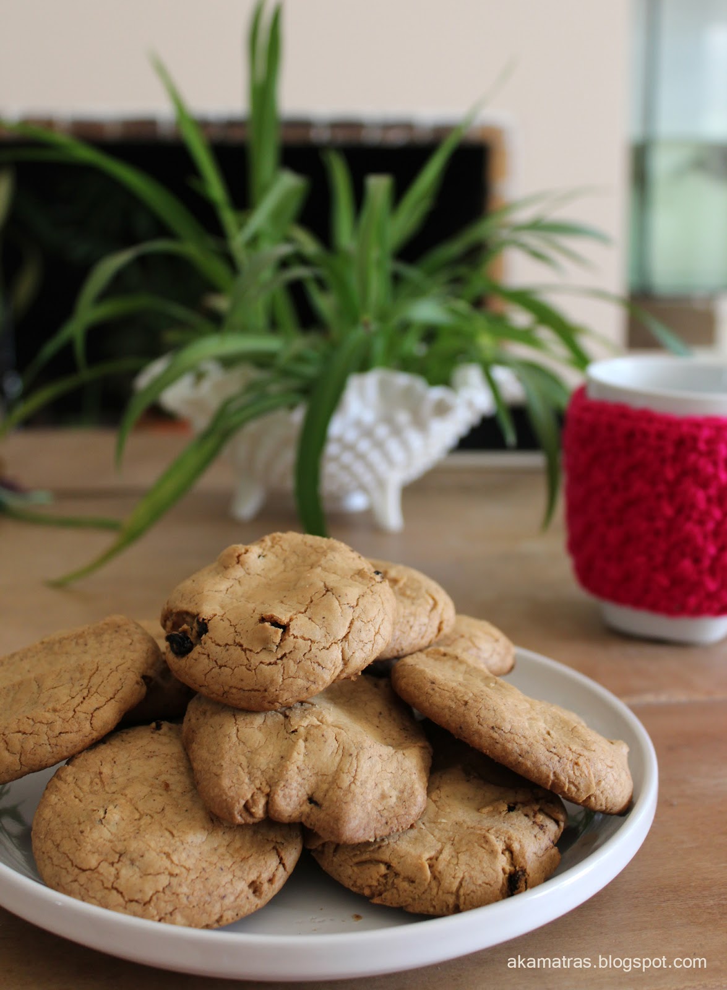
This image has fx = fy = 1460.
From the image, the width of the cookie at pixel (153, 836) is estimated at 76 millimetres.
Measured end to end, the shell-shaped planter at pixel (356, 442) is approximately 186 millimetres.
The physical width of the green plant leaf at pixel (181, 475) comes out to 13 millimetres.
The range from the camera to the green plant leaf at pixel (181, 475) is 665 millimetres.
